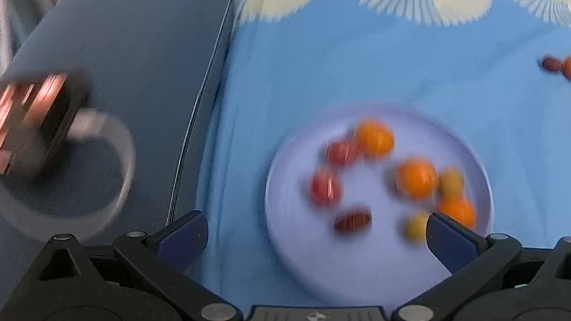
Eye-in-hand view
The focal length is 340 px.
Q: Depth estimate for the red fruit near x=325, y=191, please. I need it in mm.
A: ~278 millimetres
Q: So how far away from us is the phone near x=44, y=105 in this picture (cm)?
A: ~15.8 centimetres
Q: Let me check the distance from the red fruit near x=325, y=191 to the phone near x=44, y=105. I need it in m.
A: ~0.224 metres
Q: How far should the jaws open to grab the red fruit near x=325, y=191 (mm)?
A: ~26 millimetres
